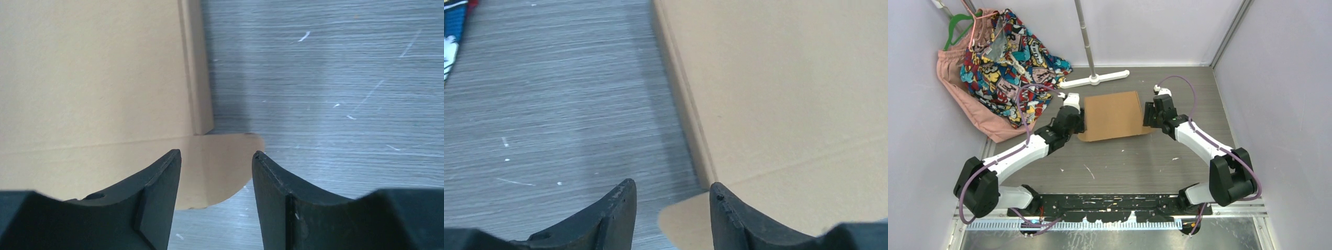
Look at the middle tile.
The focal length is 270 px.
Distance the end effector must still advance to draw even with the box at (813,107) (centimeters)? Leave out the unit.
8.5
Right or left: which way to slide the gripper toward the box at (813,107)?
right
